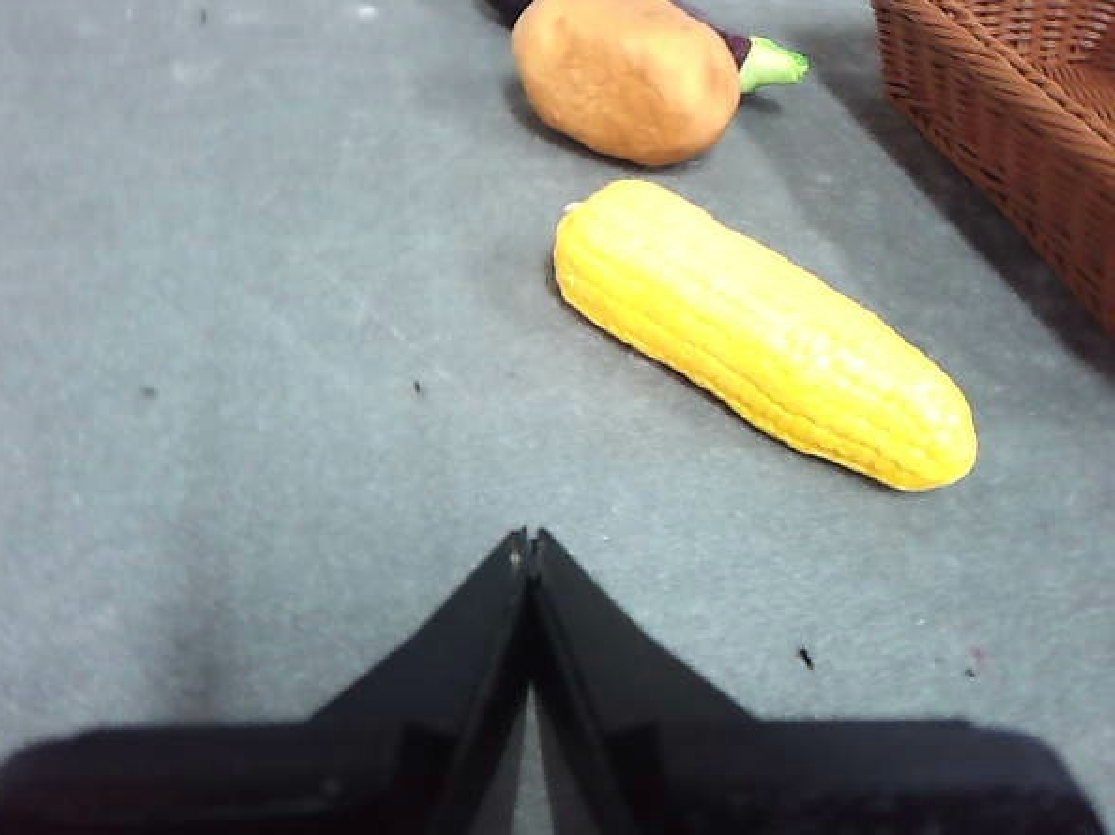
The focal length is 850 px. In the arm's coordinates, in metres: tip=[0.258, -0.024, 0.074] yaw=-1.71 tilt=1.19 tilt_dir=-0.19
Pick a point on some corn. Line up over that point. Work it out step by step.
Corn: pixel (759, 334)
Where the gripper would land: (495, 749)
Offset right in the picture ≈ 0.068 m
Offset up in the picture ≈ 0.101 m
Picture right, in the arm's axes = (cos(yaw), sin(yaw)) = (cos(-1.71), sin(-1.71)) = (-0.139, -0.990)
Picture up, in the arm's axes = (-sin(yaw), cos(yaw)) = (0.990, -0.139)
Move = offset right * picture right + offset up * picture up = 0.068 * (-0.139, -0.990) + 0.101 * (0.990, -0.139) = (0.091, -0.081) m
New position = tip + move = (0.258, -0.024) + (0.091, -0.081) = (0.349, -0.105) m
Distance to move = sqrt(0.091^2 + (-0.081)^2) = 0.122 m
Already lined up (within 0.02 m)? 0.122 >= 0.02, so no
